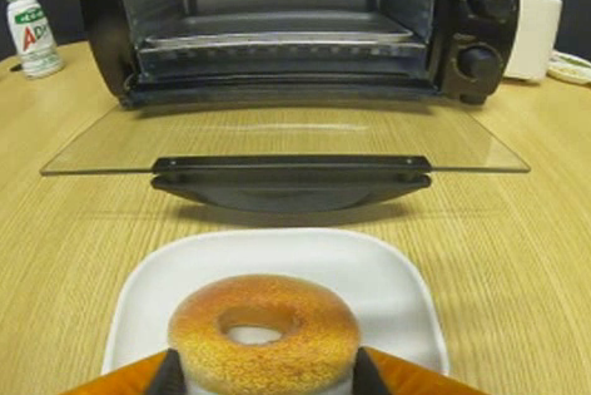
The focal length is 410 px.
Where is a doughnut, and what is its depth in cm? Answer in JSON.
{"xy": [264, 354], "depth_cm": 14.0}
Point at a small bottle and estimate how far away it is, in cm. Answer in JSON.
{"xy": [33, 33], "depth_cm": 48.4}
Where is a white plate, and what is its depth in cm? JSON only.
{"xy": [377, 284], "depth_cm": 18.8}
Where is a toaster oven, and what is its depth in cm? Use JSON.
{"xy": [299, 20], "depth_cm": 39.1}
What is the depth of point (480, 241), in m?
0.21
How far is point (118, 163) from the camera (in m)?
0.30
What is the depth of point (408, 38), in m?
0.31
